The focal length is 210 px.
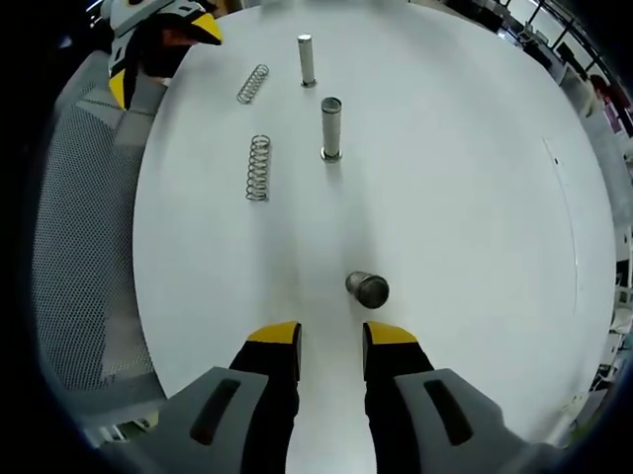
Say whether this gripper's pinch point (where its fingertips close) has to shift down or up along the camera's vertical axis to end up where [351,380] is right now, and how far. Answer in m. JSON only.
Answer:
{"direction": "down", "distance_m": 0.048}

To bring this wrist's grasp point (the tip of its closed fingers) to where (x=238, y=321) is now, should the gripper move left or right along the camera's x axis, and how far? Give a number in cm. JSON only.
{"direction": "left", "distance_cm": 6.7}

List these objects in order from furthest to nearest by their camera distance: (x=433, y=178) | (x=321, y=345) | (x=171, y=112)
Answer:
(x=171, y=112) > (x=433, y=178) > (x=321, y=345)

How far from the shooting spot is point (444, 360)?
126 millimetres

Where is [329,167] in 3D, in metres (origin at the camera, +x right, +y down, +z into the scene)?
(0.004, -0.050, 0.155)

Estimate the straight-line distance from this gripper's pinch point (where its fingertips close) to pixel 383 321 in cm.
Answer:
3.8

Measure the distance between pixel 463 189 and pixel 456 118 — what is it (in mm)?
86

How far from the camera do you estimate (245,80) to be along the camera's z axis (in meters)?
0.179

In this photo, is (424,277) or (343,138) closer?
(424,277)

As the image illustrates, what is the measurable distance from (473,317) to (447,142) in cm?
15.8

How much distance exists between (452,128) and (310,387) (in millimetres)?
264

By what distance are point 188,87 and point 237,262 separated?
0.829 feet

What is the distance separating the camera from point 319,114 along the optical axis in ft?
0.542

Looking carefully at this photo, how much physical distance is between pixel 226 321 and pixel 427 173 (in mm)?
197

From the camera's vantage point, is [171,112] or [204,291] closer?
[204,291]

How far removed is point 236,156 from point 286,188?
0.056m

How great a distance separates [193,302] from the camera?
0.452 feet

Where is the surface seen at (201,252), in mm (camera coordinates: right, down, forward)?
(-98, 15, 145)

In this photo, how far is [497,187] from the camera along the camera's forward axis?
152 millimetres

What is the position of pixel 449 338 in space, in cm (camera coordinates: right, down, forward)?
(9.9, 8.4, 12.9)

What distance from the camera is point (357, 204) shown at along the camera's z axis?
5.87 inches

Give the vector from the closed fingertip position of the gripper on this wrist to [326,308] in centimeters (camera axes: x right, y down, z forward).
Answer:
(-0.3, -1.0, 1.1)

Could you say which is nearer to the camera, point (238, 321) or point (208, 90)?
point (238, 321)

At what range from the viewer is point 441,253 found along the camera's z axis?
14.2 centimetres

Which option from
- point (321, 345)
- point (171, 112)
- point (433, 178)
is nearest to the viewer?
point (321, 345)

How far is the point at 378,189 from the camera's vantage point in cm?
15.1

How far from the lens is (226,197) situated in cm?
15.3
